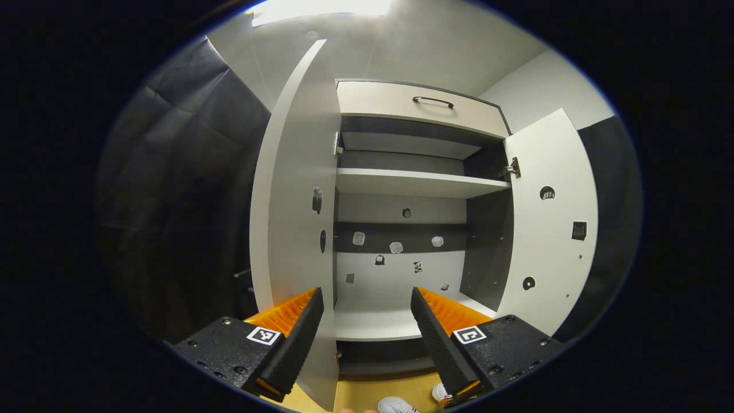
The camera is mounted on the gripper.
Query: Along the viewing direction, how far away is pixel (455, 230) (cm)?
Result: approximately 56.9 centimeters
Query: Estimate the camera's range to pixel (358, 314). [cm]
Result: approximately 45.0 centimeters
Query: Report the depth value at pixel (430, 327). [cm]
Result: approximately 7.9 centimeters
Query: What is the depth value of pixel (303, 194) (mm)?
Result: approximately 149 millimeters
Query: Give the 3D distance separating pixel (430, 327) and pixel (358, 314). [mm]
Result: approximately 461 millimeters
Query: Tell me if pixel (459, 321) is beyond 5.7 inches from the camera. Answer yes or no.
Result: no
